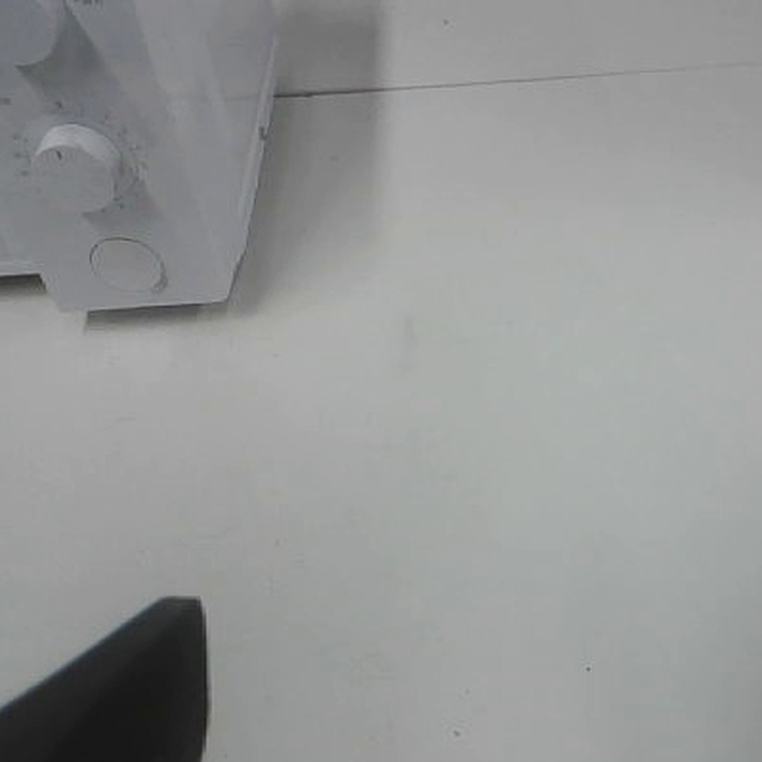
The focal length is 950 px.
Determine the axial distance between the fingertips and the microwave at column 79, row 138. 35 cm
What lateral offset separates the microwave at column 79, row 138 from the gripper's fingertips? 18 cm left
